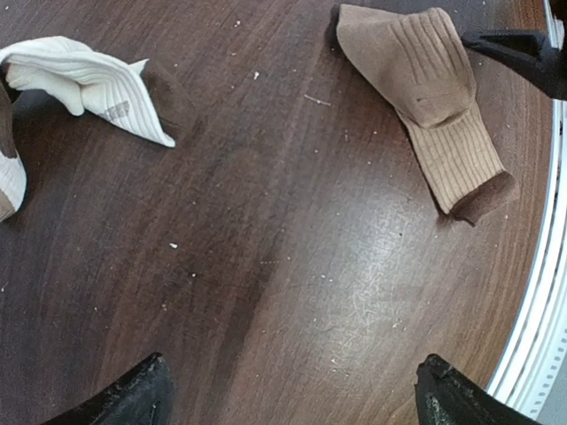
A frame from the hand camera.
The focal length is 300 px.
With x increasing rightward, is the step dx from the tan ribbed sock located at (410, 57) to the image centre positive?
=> No
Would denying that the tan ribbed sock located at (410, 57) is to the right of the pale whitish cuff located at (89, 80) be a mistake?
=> Yes
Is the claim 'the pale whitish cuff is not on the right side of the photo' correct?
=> Yes
